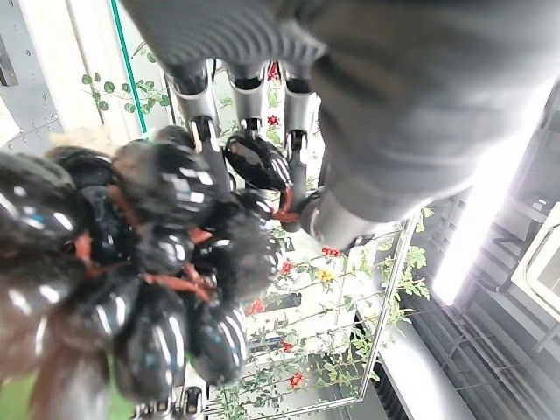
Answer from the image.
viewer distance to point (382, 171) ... 7.6 centimeters
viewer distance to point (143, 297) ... 9.7 centimeters
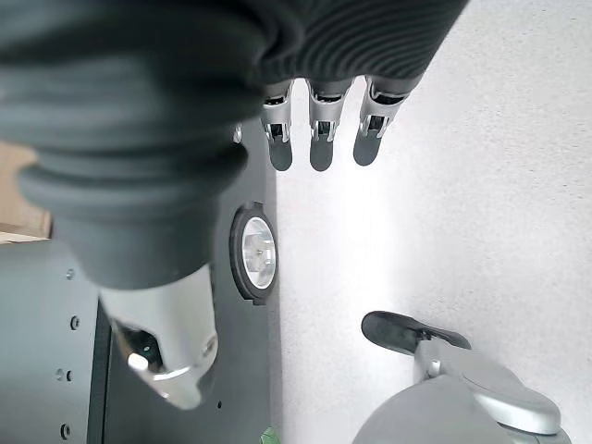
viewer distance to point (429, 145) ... 61.2 centimeters
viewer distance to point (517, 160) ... 55.6 centimeters
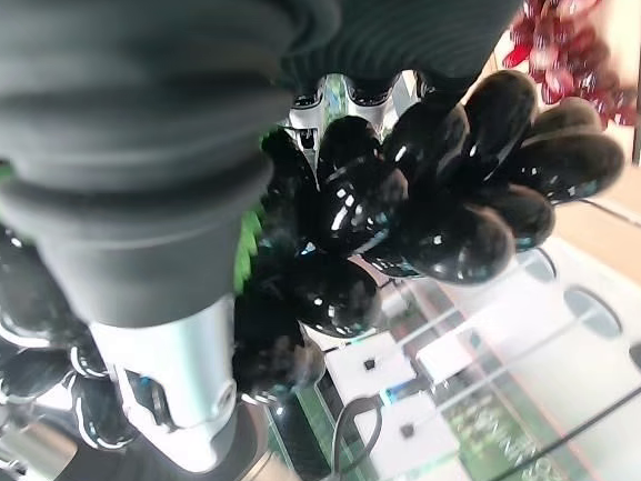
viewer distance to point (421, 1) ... 7.0 centimeters
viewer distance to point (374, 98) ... 13.9 centimeters
